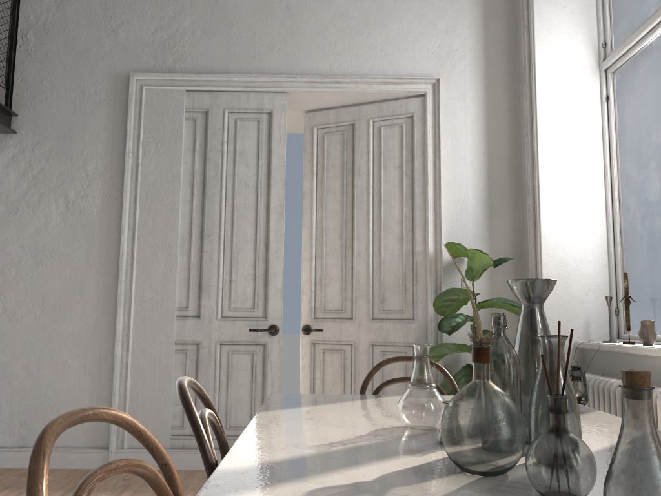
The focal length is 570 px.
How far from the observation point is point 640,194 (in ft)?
11.9

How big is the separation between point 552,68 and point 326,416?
134 inches

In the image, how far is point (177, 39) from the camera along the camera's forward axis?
14.6 ft

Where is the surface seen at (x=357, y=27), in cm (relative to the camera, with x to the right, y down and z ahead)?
(21, -177, 449)

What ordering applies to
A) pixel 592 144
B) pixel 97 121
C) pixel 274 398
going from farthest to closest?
pixel 97 121
pixel 592 144
pixel 274 398

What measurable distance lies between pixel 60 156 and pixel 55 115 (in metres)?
0.32

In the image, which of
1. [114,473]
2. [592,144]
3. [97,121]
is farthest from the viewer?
[97,121]

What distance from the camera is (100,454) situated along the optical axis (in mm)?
4062

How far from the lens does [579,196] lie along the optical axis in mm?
3975

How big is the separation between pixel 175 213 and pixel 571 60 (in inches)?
122

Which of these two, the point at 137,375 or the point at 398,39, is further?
the point at 398,39

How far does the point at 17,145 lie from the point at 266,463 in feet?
13.5

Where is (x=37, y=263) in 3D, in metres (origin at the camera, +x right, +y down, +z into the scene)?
(-2.17, 0.08, 4.25)

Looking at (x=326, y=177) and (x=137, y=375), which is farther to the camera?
(x=326, y=177)

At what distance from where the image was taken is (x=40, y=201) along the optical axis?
4.30m

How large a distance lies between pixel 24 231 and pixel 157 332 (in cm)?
126

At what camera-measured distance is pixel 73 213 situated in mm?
4294

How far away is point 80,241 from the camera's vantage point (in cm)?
427

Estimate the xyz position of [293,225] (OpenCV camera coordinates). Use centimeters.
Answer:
(-294, -216, 4535)

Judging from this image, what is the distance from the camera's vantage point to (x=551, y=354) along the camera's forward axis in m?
1.14

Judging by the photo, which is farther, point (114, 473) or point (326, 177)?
point (326, 177)

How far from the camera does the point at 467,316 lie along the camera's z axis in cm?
383

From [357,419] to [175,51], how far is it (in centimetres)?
371
